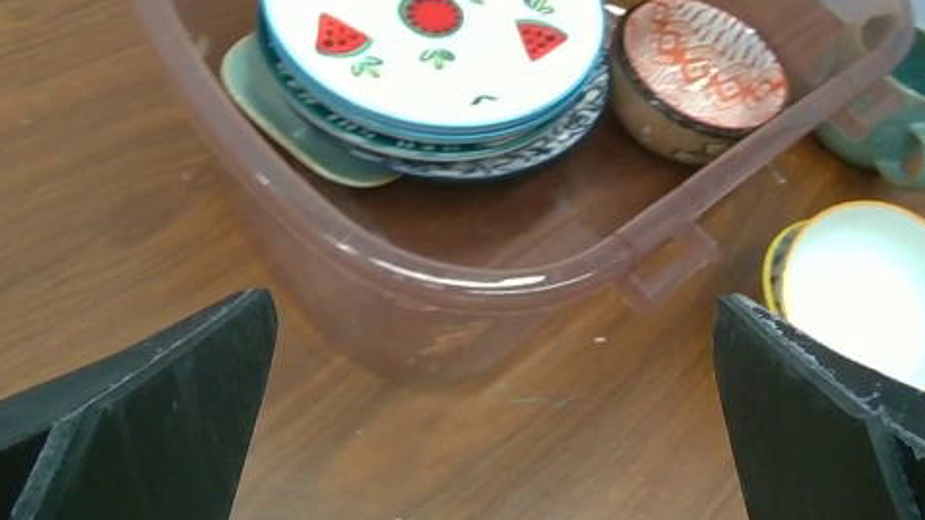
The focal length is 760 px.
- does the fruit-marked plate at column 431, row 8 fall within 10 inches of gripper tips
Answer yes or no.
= no
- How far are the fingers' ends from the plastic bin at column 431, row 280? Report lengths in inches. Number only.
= 4.3
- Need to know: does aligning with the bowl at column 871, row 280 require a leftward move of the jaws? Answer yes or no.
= no
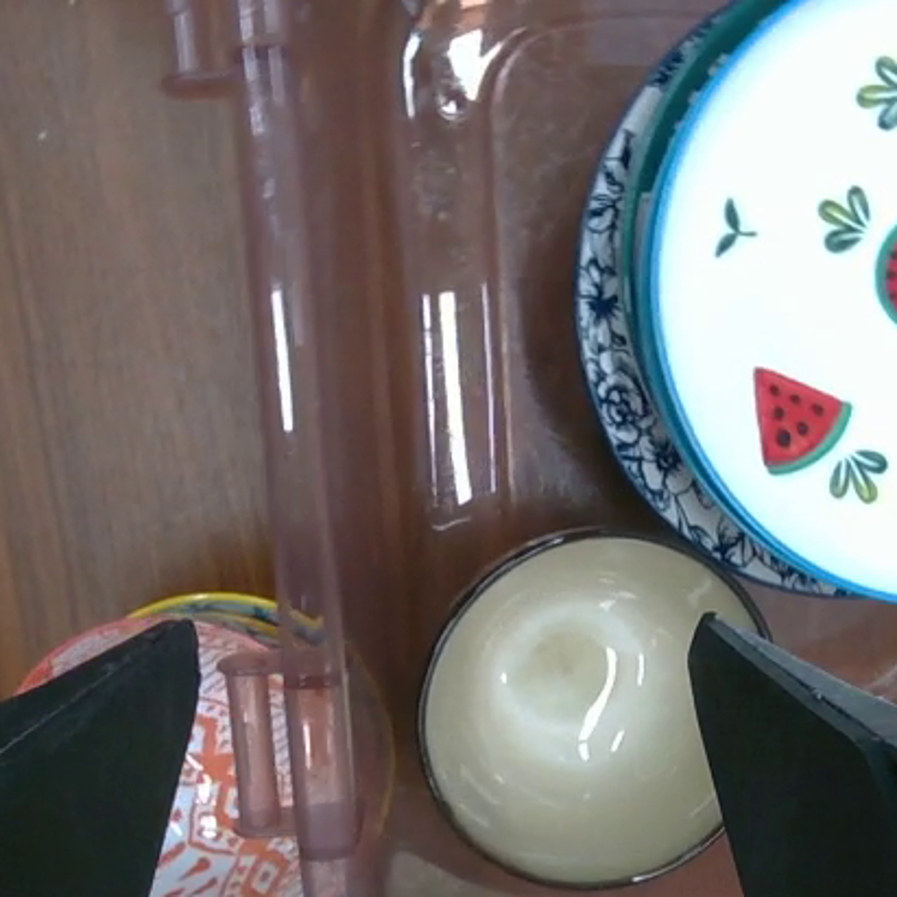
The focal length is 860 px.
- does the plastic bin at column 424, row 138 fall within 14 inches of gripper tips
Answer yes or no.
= yes
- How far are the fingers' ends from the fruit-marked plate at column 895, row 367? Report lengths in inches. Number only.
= 8.3
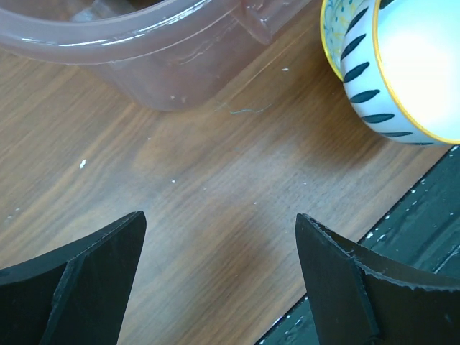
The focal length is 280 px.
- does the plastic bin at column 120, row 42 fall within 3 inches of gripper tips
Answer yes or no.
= no
